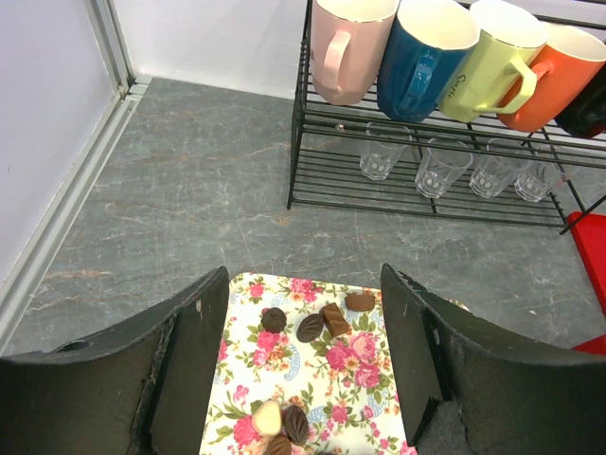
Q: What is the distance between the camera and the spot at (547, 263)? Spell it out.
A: Fifty-three centimetres
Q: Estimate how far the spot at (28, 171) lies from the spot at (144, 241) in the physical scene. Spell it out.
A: Eighteen centimetres
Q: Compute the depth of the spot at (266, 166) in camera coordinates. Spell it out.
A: Fifty-six centimetres
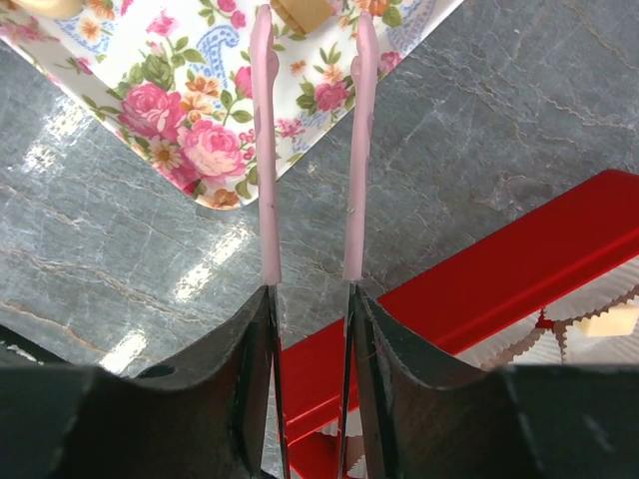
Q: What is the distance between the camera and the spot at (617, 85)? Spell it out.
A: Twenty-one centimetres
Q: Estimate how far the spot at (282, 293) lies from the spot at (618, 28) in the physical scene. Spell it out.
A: Twenty-two centimetres
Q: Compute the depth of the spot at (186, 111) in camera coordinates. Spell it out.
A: Eighteen centimetres
